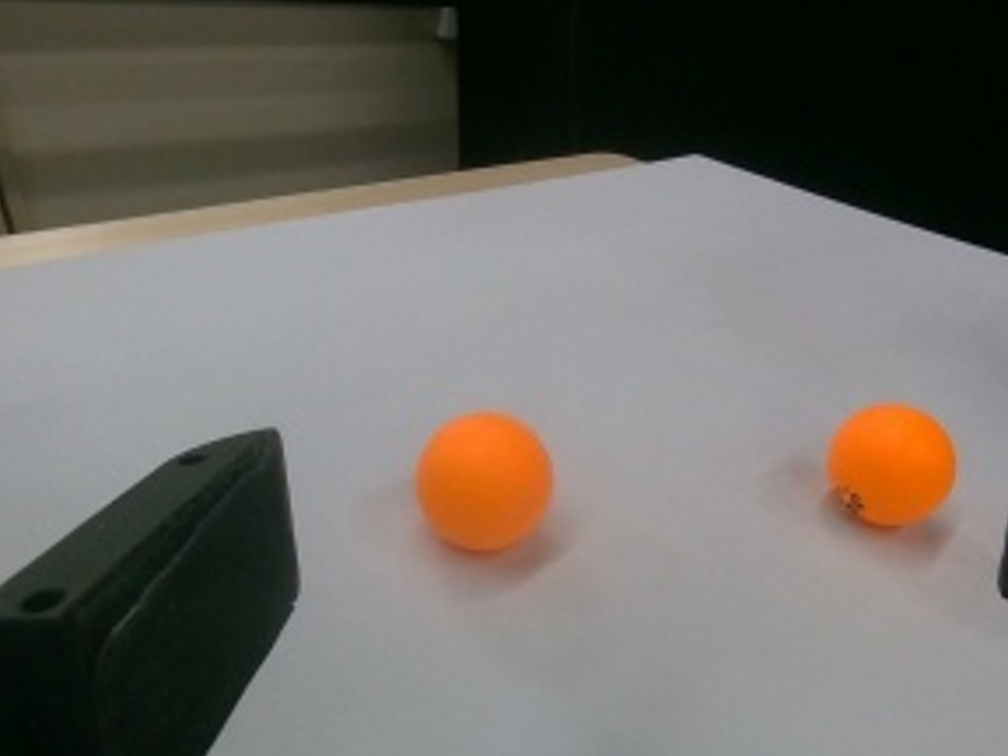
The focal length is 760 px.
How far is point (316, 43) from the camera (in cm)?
149.5
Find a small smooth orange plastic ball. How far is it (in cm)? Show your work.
Pixel: (484, 470)
Endpoints: (484, 414), (484, 551)
Span in the image = 551 - 414 = 137 px
Actual span ≈ 3.8 cm
Distance = focal length × actual span / span in the image = 760 × 3.8 / 137 = 21.1 cm
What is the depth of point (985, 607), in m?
0.228
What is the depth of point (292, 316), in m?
0.336
